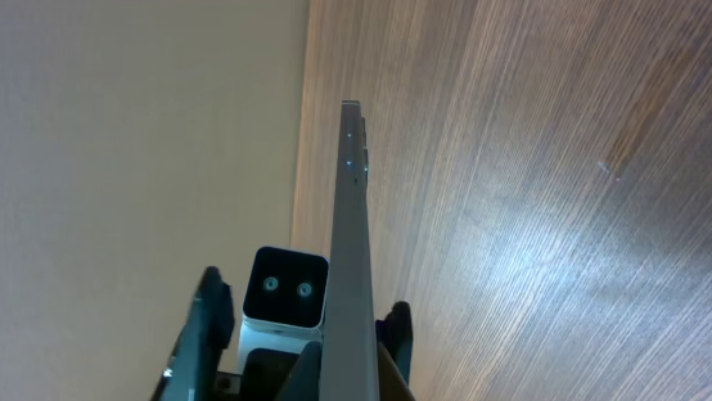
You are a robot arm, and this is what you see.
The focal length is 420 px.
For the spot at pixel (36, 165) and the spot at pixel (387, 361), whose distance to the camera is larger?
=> The spot at pixel (36, 165)
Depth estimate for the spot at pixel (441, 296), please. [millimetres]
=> Approx. 482 millimetres
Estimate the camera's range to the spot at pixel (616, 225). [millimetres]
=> Approx. 314 millimetres
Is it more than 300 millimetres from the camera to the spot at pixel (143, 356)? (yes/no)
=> Yes
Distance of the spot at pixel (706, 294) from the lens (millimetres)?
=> Approx. 282 millimetres
